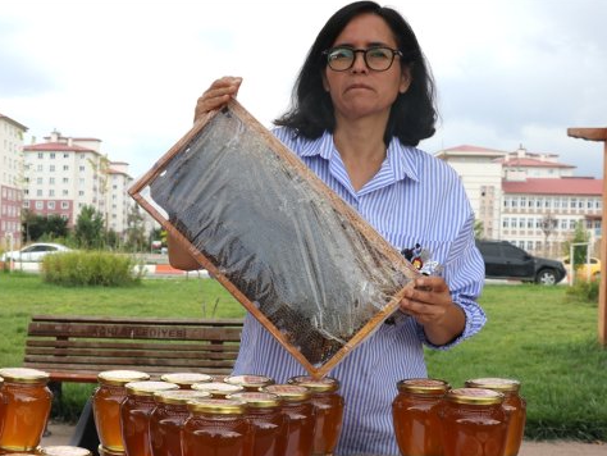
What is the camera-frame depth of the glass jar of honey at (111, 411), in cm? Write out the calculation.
Opposite edges: (128, 370), (100, 448)
Physical size across the view ≈ 21.2 cm
Apparent size = √((128 - 100)² + (448 - 370)²) = 83 px
Focal length ≈ 870 px
Depth = focal length · physical size / apparent size = 870 · 21.2 / 83 = 222.2 cm
